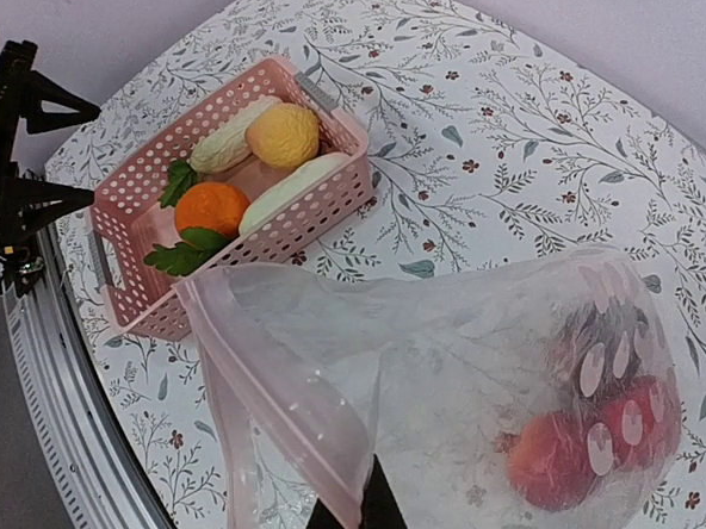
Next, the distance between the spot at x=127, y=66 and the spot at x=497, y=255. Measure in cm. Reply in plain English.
approx 76.9 centimeters
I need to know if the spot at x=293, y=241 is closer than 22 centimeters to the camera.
no
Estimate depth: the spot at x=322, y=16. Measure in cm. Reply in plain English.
Somewhere near 56.7 centimeters.
